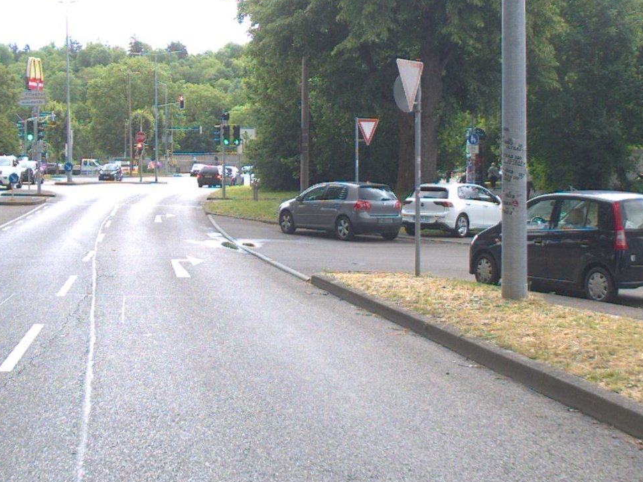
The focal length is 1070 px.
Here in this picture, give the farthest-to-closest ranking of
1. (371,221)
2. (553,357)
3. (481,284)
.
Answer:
(371,221)
(481,284)
(553,357)

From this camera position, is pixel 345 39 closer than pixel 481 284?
No

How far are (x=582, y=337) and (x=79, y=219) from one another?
2661 centimetres

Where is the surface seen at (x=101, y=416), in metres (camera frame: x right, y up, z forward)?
(-1.50, -1.15, 7.33)

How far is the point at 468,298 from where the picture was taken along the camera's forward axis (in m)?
13.3

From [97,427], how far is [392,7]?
30287 mm

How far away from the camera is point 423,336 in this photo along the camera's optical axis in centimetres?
1154

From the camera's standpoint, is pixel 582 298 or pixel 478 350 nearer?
pixel 478 350

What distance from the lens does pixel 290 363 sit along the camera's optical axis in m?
9.72

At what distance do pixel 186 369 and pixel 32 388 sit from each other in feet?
4.90

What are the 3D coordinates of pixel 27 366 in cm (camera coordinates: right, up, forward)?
(-252, -103, 912)

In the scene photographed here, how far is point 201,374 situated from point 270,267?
11.1 metres

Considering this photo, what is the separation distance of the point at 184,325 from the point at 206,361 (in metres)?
2.42

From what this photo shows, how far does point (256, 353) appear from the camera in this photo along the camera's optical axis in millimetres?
10302

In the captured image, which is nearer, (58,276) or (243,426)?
(243,426)

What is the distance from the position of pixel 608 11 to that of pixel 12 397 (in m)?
42.3

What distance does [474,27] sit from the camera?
34.3m

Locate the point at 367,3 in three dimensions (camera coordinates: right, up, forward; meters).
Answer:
(1.45, 7.17, 33.81)

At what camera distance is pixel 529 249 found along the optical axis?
43.5ft

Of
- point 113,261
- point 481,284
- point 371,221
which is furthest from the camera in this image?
point 371,221

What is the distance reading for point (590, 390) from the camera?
793cm

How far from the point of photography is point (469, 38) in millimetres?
32928

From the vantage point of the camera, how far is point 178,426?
23.5ft
